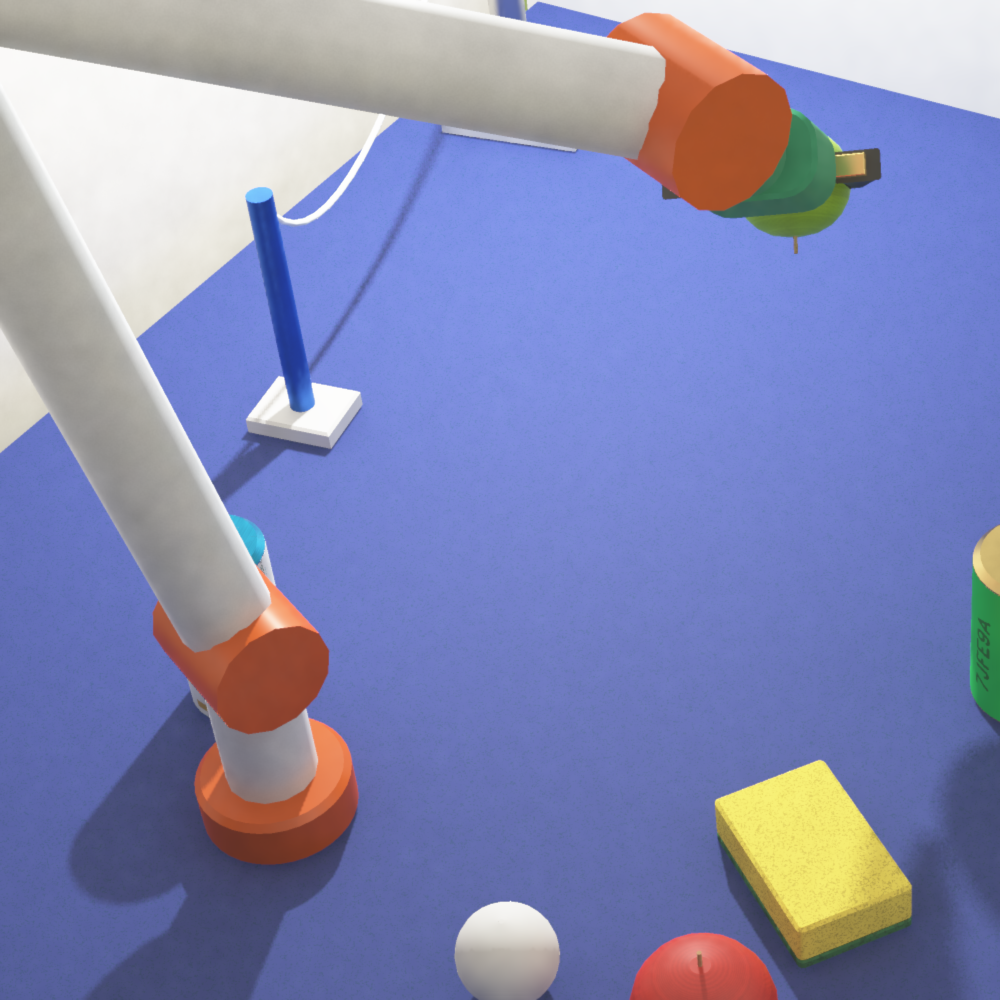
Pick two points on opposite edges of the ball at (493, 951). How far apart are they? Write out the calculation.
True size ≈ 5.6 cm
Endpoints: (455, 951), (559, 951)
Size in the image = 559 − 455 = 104 px
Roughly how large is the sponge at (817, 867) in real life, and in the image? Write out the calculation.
True size ≈ 10.9 cm
Endpoints: (763, 782), (865, 943)
Size in the image = √((865 − 763)² + (943 − 782)²) = 191 px
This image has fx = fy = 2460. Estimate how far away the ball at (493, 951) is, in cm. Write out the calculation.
Depth = focal length × true size / size in the image = 2460 × 5.6 / 104 = 132.5 cm
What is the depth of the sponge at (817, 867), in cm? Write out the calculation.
Depth = focal length × true size / size in the image = 2460 × 10.9 / 191 = 140.4 cm
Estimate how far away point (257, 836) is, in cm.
141.4
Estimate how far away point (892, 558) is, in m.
1.571
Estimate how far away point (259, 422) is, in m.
1.726
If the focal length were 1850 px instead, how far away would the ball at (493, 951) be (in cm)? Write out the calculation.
Depth = focal length × true size / size in the image = 1850 × 5.6 / 104 = 99.6 cm
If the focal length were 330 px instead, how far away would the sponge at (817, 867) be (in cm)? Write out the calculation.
Depth = focal length × true size / size in the image = 330 × 10.9 / 191 = 18.8 cm
